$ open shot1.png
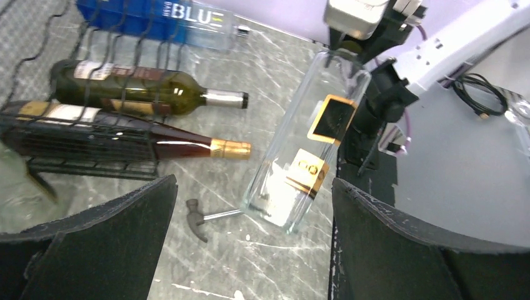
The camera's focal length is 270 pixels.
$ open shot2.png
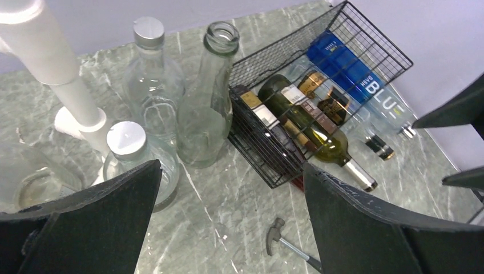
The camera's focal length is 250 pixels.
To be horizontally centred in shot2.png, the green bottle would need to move left.
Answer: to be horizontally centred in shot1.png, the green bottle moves right.
